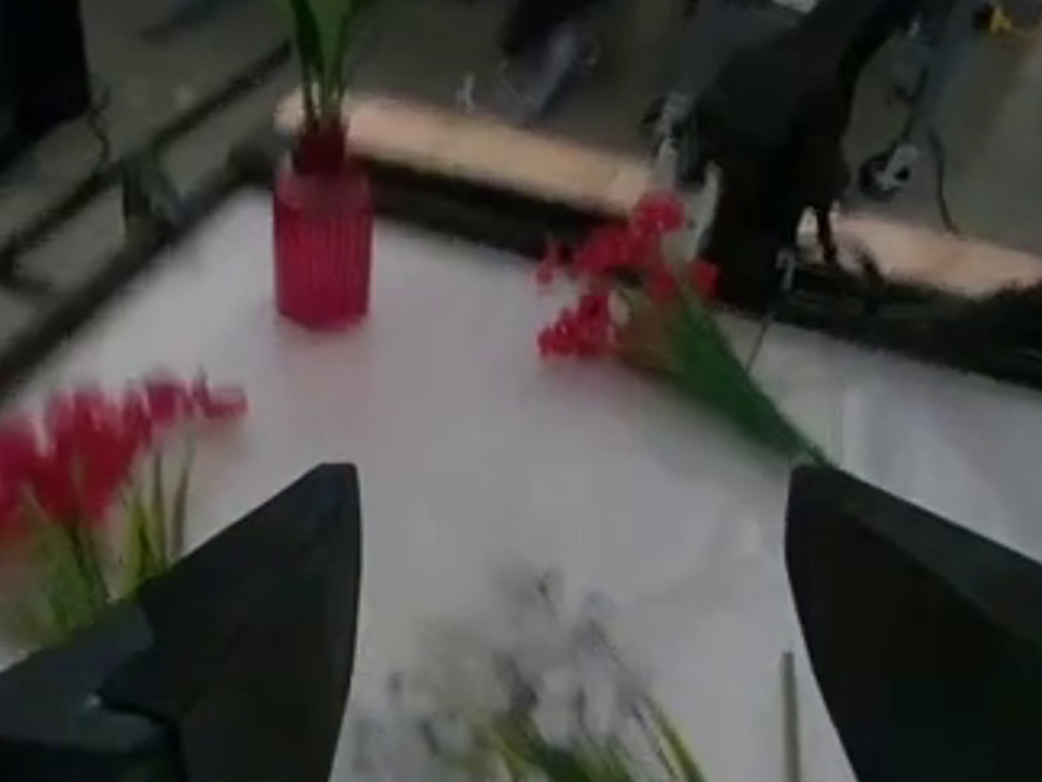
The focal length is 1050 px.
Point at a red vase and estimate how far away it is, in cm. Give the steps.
Location: (319, 188)
Edge pixels: (274, 228), (371, 228)
Size in the image = 371 - 274 = 97 px
Real size ≈ 5.5 cm
Distance from the camera = focal length * real size / size in the image = 1050 * 5.5 / 97 = 59.5 cm
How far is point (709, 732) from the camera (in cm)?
44.3
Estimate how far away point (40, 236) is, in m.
2.203
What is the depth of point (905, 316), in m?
0.681
